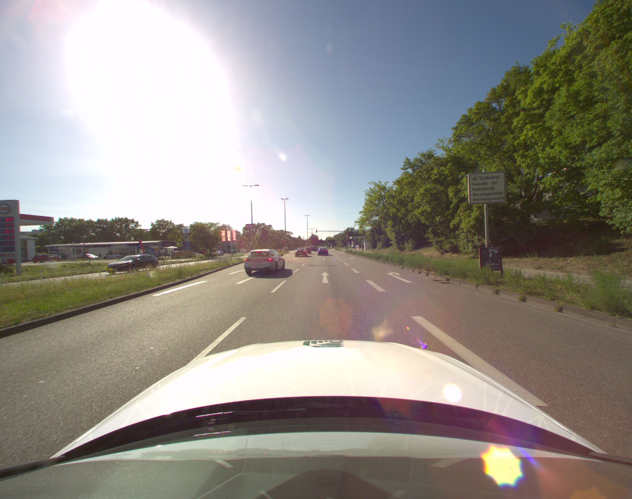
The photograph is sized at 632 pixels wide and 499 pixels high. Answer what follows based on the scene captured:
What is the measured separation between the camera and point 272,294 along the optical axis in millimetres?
8065

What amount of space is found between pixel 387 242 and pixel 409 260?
31.9m

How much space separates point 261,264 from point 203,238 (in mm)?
47139

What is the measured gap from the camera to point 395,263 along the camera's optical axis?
61.5ft

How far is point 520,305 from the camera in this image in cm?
608

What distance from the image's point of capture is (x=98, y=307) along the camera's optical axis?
648 cm

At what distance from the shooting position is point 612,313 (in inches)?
184

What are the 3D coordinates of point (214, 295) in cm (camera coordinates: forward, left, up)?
(799, 327, -144)

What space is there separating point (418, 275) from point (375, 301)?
21.7ft

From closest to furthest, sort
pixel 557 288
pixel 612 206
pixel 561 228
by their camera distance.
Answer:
pixel 557 288 → pixel 612 206 → pixel 561 228

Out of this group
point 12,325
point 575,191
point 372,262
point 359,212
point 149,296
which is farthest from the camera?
point 359,212

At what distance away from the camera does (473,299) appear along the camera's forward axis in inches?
267

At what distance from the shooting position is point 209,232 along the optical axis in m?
55.4

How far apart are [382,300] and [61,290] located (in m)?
9.25

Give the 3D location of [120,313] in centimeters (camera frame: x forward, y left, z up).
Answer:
(593, 462, -149)

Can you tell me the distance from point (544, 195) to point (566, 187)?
585 centimetres

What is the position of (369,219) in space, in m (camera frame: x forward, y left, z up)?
(52.45, -11.43, 6.45)

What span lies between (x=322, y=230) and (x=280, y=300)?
2253 inches

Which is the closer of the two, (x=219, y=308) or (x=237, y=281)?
(x=219, y=308)

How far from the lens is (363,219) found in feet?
166

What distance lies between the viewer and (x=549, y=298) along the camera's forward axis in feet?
19.7

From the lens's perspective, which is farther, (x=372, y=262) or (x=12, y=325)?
(x=372, y=262)

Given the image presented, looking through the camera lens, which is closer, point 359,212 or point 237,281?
point 237,281
